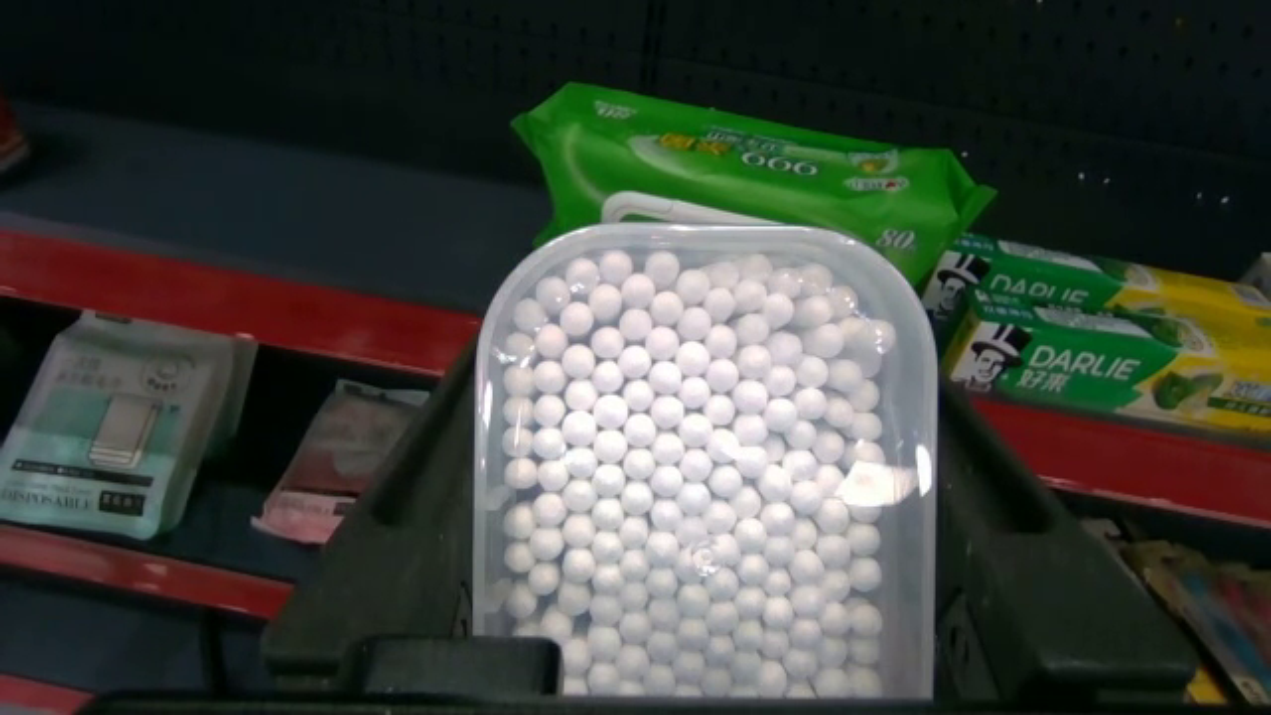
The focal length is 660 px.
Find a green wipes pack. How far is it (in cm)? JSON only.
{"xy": [650, 159], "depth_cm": 28.5}
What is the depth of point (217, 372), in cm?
71.4
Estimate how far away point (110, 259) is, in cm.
35.9
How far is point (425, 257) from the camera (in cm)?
38.9
